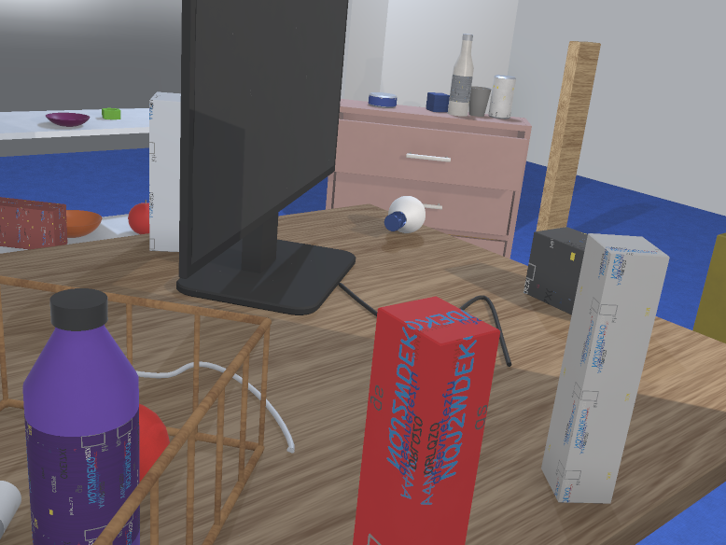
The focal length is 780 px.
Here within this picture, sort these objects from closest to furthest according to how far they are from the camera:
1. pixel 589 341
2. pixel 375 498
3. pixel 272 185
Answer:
pixel 375 498 → pixel 589 341 → pixel 272 185

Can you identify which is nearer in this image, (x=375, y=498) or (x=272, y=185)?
(x=375, y=498)

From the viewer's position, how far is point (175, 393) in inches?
26.81

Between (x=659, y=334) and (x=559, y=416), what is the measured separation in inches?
14.76

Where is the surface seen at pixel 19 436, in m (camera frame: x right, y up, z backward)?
(-0.263, -0.125, -0.599)

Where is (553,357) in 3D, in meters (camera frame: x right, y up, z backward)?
(0.200, -0.089, -0.821)

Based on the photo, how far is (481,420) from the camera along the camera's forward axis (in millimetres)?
399

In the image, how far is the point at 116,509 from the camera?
456mm

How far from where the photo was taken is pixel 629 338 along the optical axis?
538 millimetres

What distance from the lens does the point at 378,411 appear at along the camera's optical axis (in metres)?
0.41

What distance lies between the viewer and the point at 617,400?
555mm

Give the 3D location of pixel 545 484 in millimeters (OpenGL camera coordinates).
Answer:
(140, -163, -602)

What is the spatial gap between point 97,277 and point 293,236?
0.30 meters

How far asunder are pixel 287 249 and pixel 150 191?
19.0cm

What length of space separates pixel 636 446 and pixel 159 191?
0.64 meters

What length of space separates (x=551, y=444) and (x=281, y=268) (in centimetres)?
46.4

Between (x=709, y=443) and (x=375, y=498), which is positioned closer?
(x=375, y=498)

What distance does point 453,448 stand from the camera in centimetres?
39.3

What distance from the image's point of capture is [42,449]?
43.2cm

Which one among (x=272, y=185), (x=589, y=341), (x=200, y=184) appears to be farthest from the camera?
(x=272, y=185)

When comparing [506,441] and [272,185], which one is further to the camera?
[272,185]

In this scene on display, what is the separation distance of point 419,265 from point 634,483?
0.50 metres

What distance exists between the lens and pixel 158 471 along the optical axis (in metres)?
0.39
